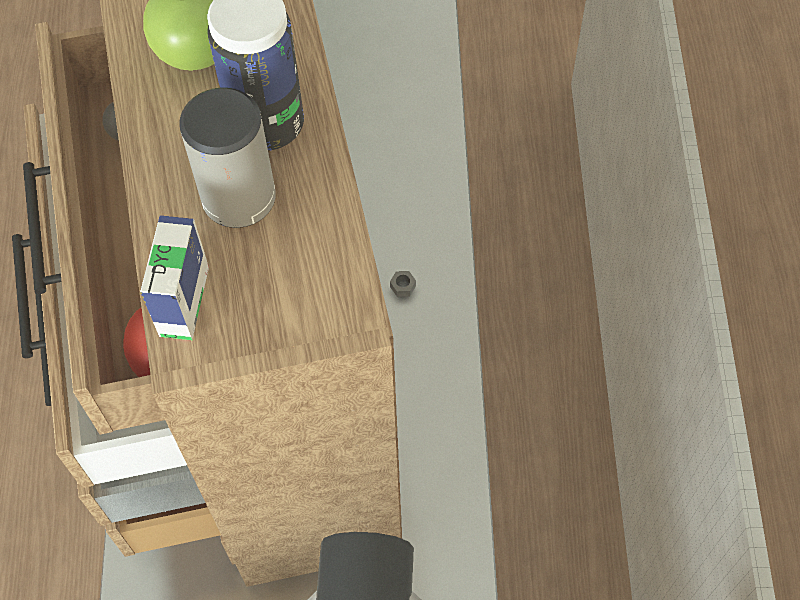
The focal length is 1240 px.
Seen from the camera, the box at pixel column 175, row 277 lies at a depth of 97.5 cm.
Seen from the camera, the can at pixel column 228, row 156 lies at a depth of 98.9 cm.
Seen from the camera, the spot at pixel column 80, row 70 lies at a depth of 128.6 cm.
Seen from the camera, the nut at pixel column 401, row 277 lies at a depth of 175.9 cm.
